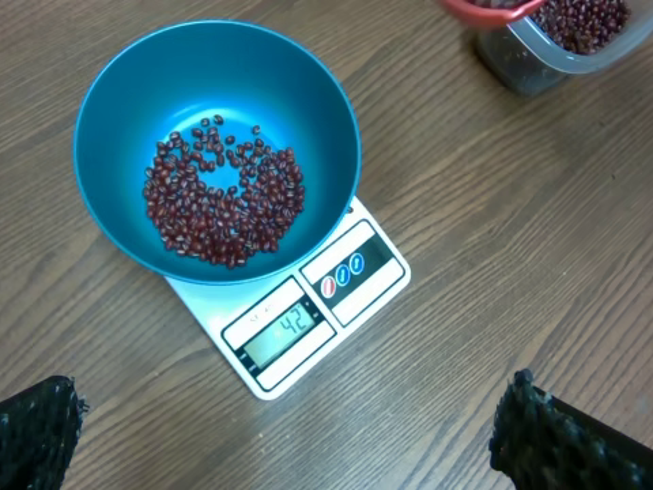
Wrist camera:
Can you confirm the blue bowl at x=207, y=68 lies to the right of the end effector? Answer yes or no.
No.
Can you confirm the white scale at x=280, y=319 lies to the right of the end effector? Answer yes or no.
No.
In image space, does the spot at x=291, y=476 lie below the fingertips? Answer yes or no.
Yes.
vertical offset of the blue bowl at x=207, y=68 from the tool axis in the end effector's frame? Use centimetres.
4.8 centimetres up.
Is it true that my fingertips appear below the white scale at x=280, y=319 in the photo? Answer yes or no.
Yes.
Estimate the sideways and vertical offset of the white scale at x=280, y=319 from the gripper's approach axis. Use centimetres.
1.1 centimetres left and 11.7 centimetres down.
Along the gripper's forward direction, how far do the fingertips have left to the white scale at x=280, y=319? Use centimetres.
Approx. 19.5 centimetres.
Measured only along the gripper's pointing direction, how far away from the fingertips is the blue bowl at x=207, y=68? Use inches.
Approx. 10.1 inches.
